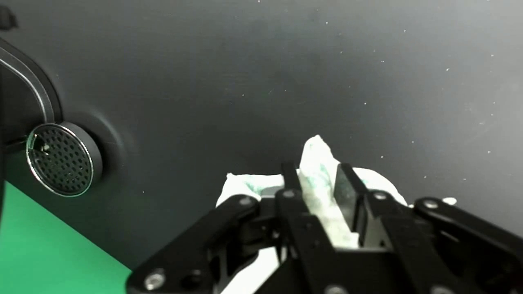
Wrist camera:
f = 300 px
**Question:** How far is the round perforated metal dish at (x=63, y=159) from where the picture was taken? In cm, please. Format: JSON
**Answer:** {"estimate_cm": 34.6}

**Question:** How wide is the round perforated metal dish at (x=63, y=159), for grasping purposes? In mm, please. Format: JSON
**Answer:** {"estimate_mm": 89}

